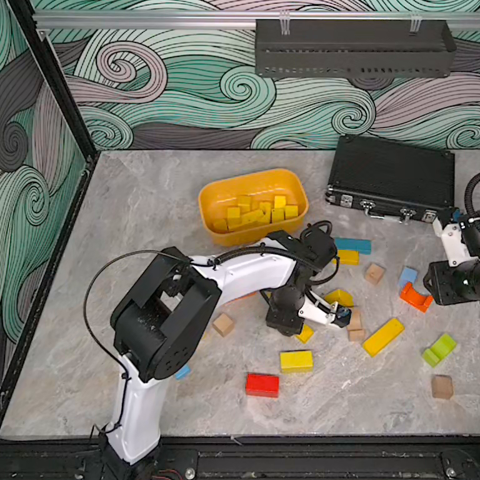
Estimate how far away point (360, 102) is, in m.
1.172
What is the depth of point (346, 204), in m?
1.095
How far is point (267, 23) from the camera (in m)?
0.953
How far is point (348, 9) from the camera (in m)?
0.970
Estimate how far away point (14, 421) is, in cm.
80.4
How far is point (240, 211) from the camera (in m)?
1.063
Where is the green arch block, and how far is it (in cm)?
(444, 347), 87.6 cm
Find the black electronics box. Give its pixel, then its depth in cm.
(370, 175), 112.1 cm
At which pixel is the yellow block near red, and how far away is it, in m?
(291, 362), 0.840 m
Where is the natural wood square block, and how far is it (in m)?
(374, 273), 0.973 m
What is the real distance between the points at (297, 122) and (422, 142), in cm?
35.2
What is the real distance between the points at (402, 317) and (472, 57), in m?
0.610
